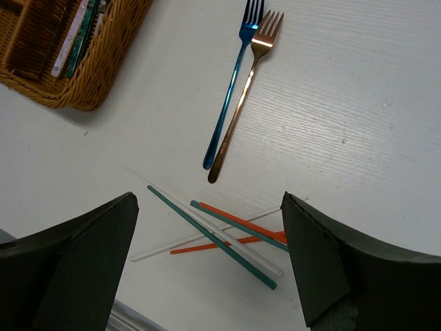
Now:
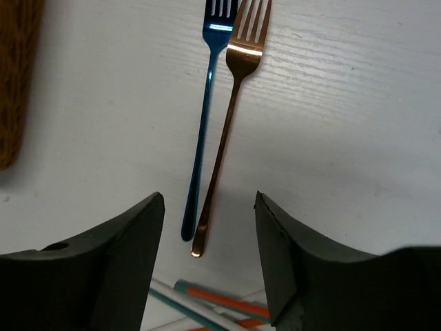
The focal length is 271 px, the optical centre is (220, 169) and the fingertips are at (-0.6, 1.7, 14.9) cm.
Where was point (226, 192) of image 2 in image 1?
[238, 138]
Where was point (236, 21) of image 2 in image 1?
[260, 23]
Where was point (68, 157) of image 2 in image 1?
[136, 105]
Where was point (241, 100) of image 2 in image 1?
[258, 74]
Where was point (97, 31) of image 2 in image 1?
[174, 29]
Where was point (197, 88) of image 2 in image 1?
[230, 65]
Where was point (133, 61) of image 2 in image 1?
[193, 47]
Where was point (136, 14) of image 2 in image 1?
[201, 21]
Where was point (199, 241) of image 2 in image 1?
[214, 172]
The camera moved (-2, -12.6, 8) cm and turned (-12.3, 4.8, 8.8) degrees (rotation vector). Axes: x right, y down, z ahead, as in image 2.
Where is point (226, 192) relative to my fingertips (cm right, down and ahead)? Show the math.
Same point in image 1: (238, 138)
Lens distortion: small
Corrected for the turn = (238, 138) rotated by (12.3, -4.8, -8.8) degrees = (206, 76)
Disparity in y = 76 - 192 = -116 px
Pixels from centre = 76 - 169 = -93 px
Depth = (focal length * move down - pixels from centre * move ahead) / disparity = (271 * (-12.6) - (-93) * 8) / (-116) = (-3414.6 - (-744)) / (-116) = -2670.6 / (-116) = 23.0 cm
Right of the camera = (x - centre x) * depth / focal length = (226 - 220) * 23.0 / 271 = 0.5 cm
Down from the camera = (y - centre y) * depth / focal length = (192 - 169) * 23.0 / 271 = 2.0 cm
Offset = (right, down, depth) - fingertips = (0.5, 2.0, 23.0) - (-0.6, 1.7, 14.9) = (1.1, 0.3, 8.1) cm
Would the fingertips close on that exact spot? no
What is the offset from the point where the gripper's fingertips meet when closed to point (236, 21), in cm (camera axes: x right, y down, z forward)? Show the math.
Same point in image 1: (260, 23)
Lens distortion: small
Corrected for the turn = (260, 23) rotated by (12.3, -4.8, -8.8) degrees = (210, -66)
Disparity in y = -66 - 21 = -87 px
Pixels from centre = -66 - 169 = -235 px
Depth = (focal length * move down - pixels from centre * move ahead) / disparity = (271 * (-12.6) - (-235) * 8) / (-87) = (-3414.6 - (-1880)) / (-87) = -1534.6 / (-87) = 17.6 cm
Right of the camera = (x - centre x) * depth / focal length = (236 - 220) * 17.6 / 271 = 1.0 cm
Down from the camera = (y - centre y) * depth / focal length = (21 - 169) * 17.6 / 271 = -9.6 cm
Offset = (right, down, depth) - fingertips = (1.0, -9.6, 17.6) - (-0.6, 1.7, 14.9) = (1.6, -11.3, 2.7) cm
Would the fingertips close on that exact spot? no
